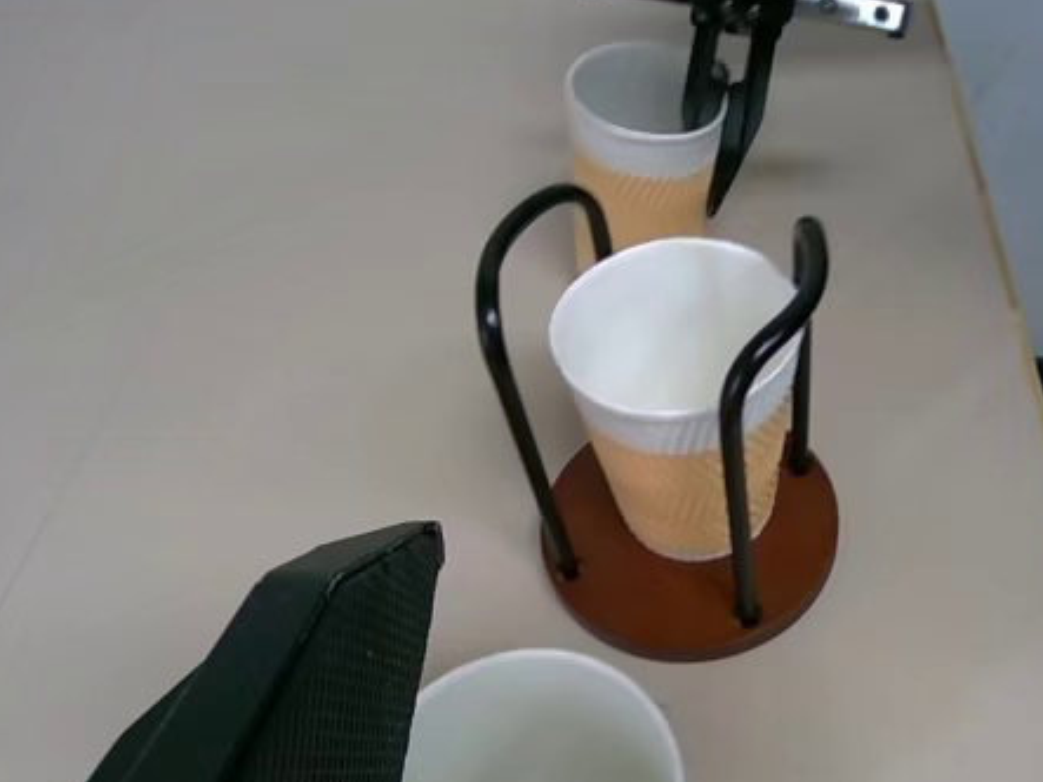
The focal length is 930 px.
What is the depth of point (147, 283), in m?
0.454
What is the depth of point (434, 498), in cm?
35.1
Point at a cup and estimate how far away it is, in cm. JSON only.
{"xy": [646, 170], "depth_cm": 33.6}
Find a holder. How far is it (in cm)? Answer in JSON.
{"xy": [653, 606], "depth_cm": 30.8}
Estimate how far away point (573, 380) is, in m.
0.257
